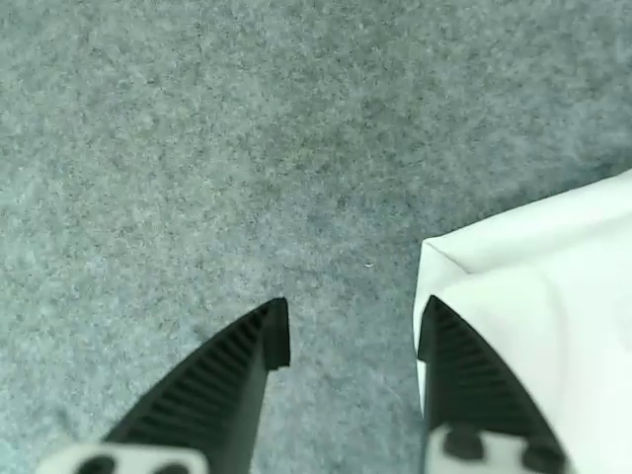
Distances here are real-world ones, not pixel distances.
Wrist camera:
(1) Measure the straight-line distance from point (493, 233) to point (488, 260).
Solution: 0.4 inches
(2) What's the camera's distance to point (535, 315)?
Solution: 6.7 inches
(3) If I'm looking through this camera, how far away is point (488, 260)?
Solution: 7.3 inches
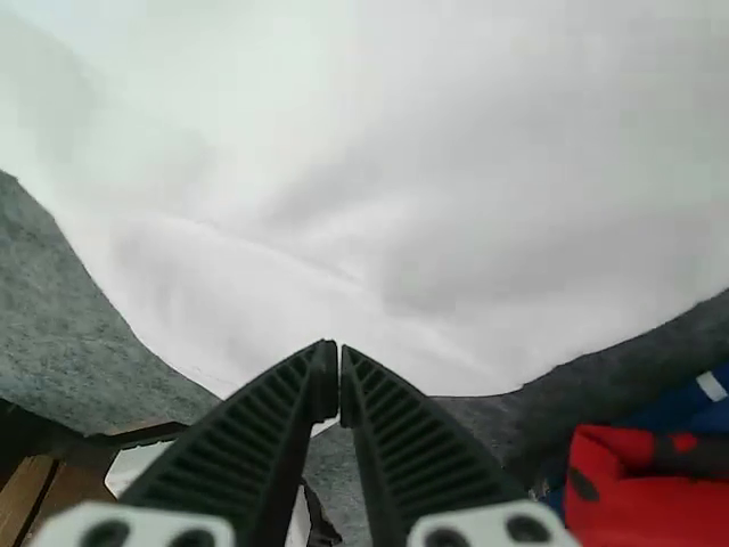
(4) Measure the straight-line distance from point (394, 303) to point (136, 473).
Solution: 6.6 inches
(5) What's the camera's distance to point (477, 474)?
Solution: 3.4 inches
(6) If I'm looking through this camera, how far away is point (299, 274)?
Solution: 6.4 inches
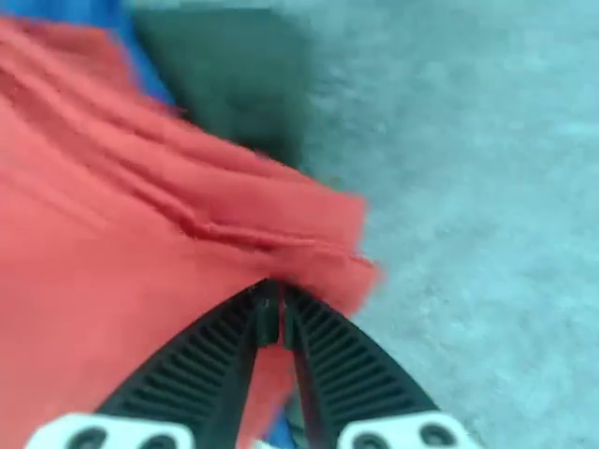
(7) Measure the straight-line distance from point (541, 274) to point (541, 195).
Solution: 1.4 inches
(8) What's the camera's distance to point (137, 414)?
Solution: 3.1 inches
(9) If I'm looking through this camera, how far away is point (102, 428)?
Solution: 2.8 inches
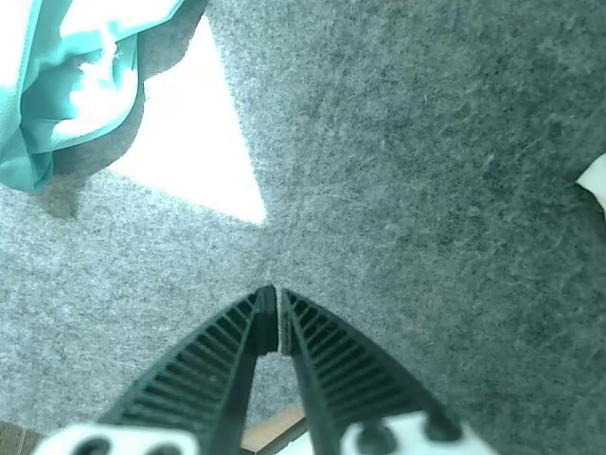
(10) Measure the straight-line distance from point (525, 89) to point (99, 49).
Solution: 7.9 inches
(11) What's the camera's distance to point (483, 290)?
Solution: 9.1 inches
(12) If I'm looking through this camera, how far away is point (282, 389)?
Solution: 9.6 inches
